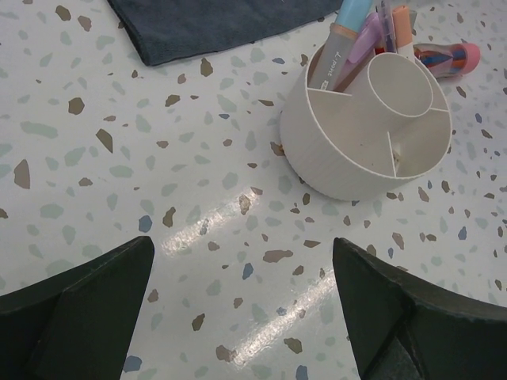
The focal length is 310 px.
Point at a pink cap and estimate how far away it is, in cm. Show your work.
Position in the image: (472, 51)
Edge pixels: (469, 71), (470, 43)
Apparent span = √((470 - 469)² + (71 - 43)²) = 28 px
Actual span ≈ 3.7 cm
Distance = focal length · actual span / apparent span = 310 · 3.7 / 28 = 41.0 cm
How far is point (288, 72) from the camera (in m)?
0.375
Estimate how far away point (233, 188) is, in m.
0.311
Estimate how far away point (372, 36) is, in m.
0.271
